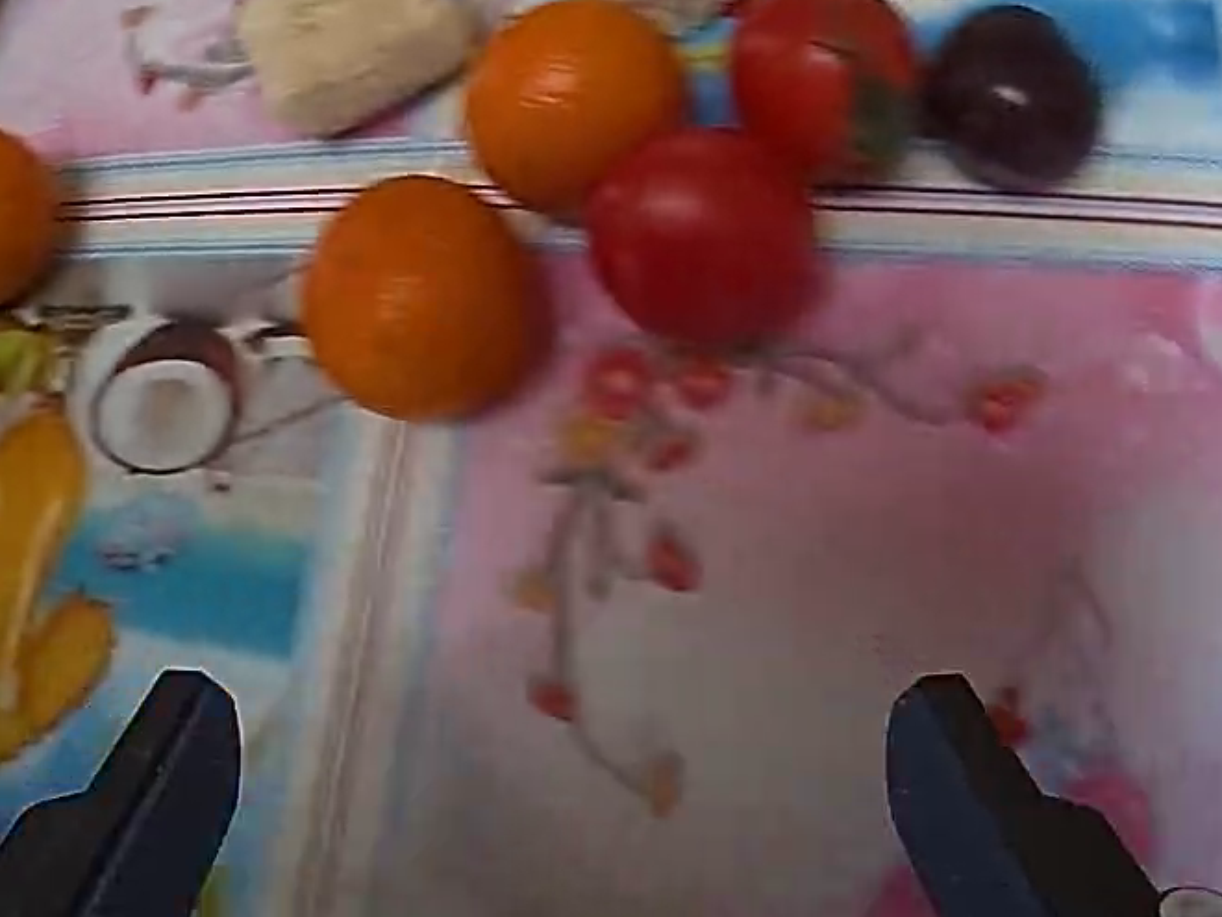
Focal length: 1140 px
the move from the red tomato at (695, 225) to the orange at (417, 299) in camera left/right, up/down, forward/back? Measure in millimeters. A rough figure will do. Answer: 37 millimetres left / 9 millimetres down / 6 millimetres forward
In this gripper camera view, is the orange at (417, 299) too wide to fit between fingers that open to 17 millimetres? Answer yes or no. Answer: Yes
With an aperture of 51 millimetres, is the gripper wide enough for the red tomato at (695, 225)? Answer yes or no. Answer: Yes
